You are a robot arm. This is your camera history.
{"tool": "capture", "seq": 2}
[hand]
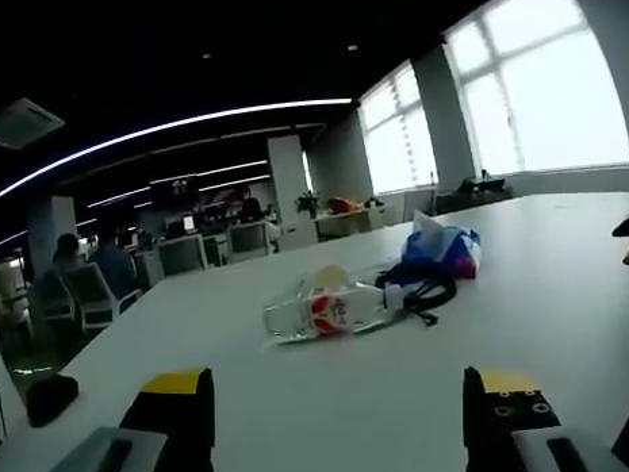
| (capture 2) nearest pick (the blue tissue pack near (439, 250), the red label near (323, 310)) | the red label |
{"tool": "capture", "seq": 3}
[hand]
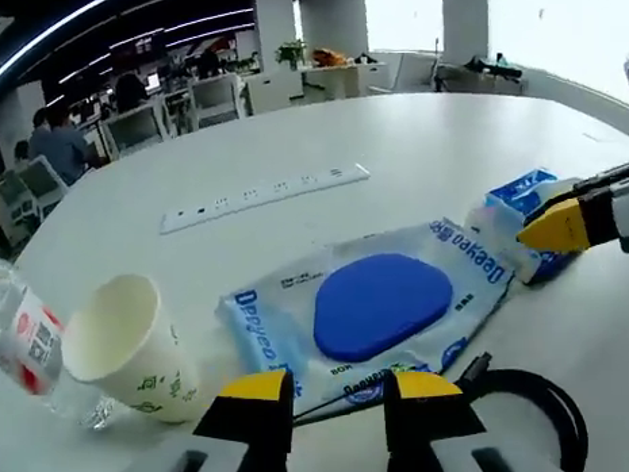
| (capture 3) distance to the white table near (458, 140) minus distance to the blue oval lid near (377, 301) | 30.0 cm |
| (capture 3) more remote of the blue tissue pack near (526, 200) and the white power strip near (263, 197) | the white power strip |
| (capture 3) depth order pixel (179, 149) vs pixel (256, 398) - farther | pixel (179, 149) |
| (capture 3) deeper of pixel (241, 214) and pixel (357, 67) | pixel (357, 67) |
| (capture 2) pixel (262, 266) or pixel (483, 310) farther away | pixel (262, 266) |
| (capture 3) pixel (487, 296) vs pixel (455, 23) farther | pixel (455, 23) |
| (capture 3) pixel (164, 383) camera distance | 12.2 cm |
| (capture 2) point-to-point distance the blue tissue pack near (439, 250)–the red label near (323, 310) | 24.3 cm |
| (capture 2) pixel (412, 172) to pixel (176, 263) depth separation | 170.3 cm |
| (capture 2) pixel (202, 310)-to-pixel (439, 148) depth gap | 292.3 cm |
